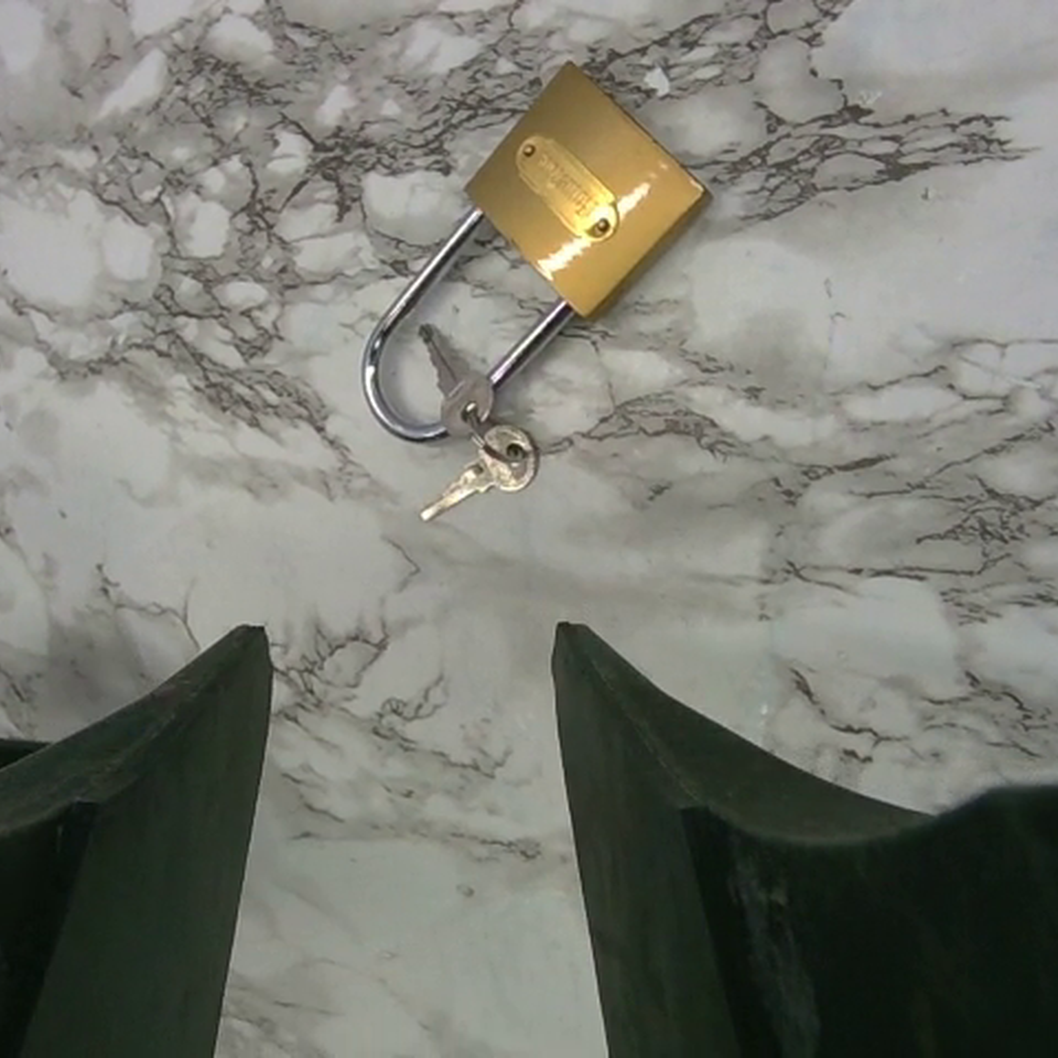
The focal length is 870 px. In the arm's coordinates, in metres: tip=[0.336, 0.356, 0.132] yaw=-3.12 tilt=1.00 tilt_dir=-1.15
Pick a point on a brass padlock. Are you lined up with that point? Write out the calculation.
Brass padlock: at (580, 188)
Where the gripper would land if it went straight down: (634, 605)
Offset right in the image ≈ -0.006 m
Offset up in the image ≈ 0.113 m
Image right, in the arm's axes = (cos(yaw), sin(yaw)) = (cos(-3.12), sin(-3.12)) = (-1.000, -0.022)
Image up, in the arm's axes = (-sin(yaw), cos(yaw)) = (0.022, -1.000)
Move = offset right * image right + offset up * image up = -0.006 * (-1.000, -0.022) + 0.113 * (0.022, -1.000) = (0.008, -0.113) m
Target = tip + move = (0.336, 0.356) + (0.008, -0.113) = (0.344, 0.243) m
Distance to move = sqrt(0.008^2 + (-0.113)^2) = 0.113 m
Lined up (within 0.02 m)? 0.113 >= 0.02, so no
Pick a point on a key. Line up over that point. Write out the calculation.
Key: at (512, 472)
Where the gripper would land if it went straight down: (634, 605)
Offset right in the image ≈ -0.036 m
Offset up in the image ≈ 0.039 m
Image right, in the arm's axes = (cos(yaw), sin(yaw)) = (cos(-3.12), sin(-3.12)) = (-1.000, -0.022)
Image up, in the arm's axes = (-sin(yaw), cos(yaw)) = (0.022, -1.000)
Move = offset right * image right + offset up * image up = -0.036 * (-1.000, -0.022) + 0.039 * (0.022, -1.000) = (0.037, -0.038) m
Target = tip + move = (0.336, 0.356) + (0.037, -0.038) = (0.373, 0.318) m
Distance to move = sqrt(0.037^2 + (-0.038)^2) = 0.053 m
Lined up already (within 0.02 m)? 0.053 >= 0.02, so no
